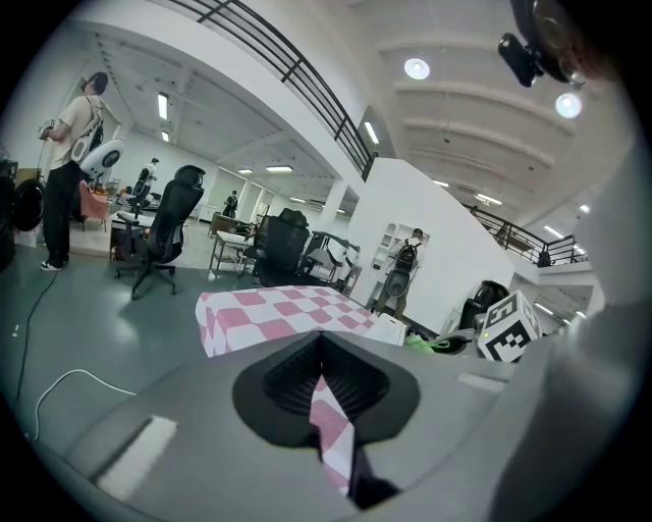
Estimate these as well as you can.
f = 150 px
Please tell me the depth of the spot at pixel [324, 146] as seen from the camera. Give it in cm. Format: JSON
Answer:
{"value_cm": 242.5}
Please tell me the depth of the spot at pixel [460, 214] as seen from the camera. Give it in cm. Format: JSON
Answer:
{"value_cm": 253.3}
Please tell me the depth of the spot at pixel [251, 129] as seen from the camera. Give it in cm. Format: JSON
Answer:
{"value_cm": 249.2}
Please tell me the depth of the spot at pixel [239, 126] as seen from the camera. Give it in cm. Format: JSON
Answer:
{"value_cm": 241.7}
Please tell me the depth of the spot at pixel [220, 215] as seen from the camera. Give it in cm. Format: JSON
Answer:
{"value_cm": 402.9}
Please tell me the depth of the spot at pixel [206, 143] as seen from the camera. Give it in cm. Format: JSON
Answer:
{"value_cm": 332.1}
